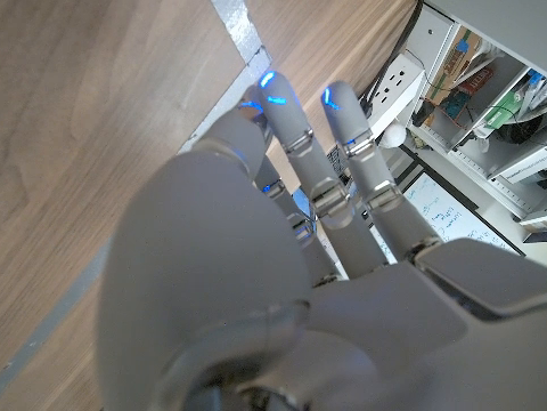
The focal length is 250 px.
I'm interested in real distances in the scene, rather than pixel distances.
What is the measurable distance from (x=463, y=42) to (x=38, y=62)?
5.270ft

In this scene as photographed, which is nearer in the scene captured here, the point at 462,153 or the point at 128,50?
the point at 128,50

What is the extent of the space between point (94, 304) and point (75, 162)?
172mm

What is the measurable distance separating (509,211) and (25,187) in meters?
2.452

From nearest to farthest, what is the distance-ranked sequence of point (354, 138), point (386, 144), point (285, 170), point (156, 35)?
point (354, 138) < point (156, 35) < point (285, 170) < point (386, 144)

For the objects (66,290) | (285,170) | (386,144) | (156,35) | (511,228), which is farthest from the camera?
(511,228)

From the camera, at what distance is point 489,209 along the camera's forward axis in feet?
5.832

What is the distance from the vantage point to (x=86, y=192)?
0.176 meters

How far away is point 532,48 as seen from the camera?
3.239 ft

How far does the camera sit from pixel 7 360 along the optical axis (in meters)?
0.230

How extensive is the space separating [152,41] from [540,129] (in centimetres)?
215.9

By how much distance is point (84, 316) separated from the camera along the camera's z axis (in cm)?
26.8

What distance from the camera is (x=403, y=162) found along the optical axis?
192.6 cm

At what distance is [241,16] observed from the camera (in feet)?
0.559

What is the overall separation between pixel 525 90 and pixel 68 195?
1.672m

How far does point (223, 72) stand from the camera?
7.47 inches

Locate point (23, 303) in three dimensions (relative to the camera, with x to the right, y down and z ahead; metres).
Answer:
(-0.194, 0.070, 0.200)

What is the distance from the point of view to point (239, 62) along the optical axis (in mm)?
193

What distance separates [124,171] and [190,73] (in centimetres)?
7.9

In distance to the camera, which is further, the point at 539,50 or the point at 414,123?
the point at 414,123

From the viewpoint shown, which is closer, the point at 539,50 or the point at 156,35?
the point at 156,35

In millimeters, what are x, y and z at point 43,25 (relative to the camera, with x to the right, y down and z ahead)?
(-96, -69, 113)

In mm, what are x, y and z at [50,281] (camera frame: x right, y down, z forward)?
(-177, 56, 206)
